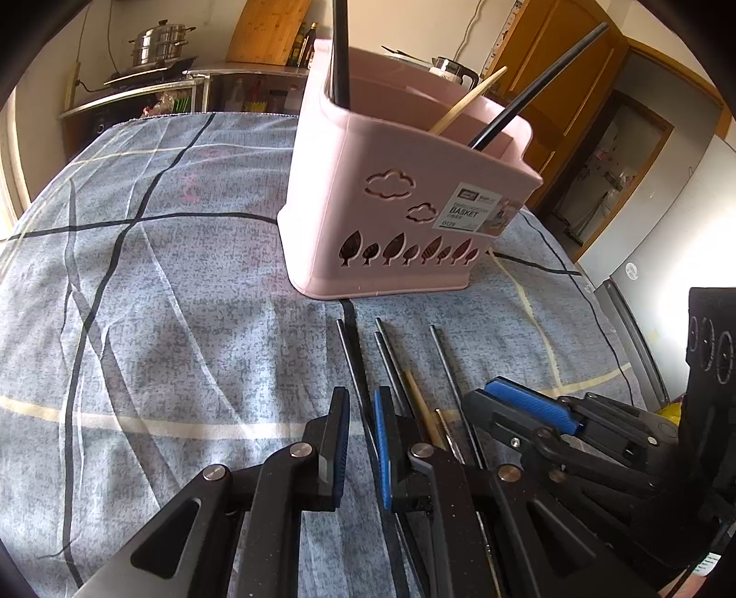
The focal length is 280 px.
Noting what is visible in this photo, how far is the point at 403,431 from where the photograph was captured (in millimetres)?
91

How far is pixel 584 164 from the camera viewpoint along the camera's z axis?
2044mm

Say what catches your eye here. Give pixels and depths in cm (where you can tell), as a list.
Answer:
- steel pot (161, 44)
- wooden chopstick (414, 391): 15.0 cm
- pink utensil basket (332, 192): 12.0 cm
- blue checked cloth (138, 300): 12.5 cm

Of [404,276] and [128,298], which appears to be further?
[404,276]

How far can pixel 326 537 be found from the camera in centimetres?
9.6

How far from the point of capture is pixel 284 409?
0.123 metres

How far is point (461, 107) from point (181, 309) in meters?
0.201

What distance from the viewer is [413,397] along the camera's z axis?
0.147 m

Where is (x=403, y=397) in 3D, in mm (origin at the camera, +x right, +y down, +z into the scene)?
(21, 40, 145)

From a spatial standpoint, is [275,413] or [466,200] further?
[466,200]

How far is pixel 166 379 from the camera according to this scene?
0.110 m

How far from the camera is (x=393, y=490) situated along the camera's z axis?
0.217ft

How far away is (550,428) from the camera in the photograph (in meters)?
0.100

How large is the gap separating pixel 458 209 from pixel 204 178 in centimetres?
21.7

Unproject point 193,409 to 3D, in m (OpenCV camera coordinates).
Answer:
(-0.079, 0.040, 0.108)

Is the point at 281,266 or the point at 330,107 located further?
the point at 281,266

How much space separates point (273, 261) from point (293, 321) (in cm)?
5.1

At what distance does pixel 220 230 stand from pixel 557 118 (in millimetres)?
1765
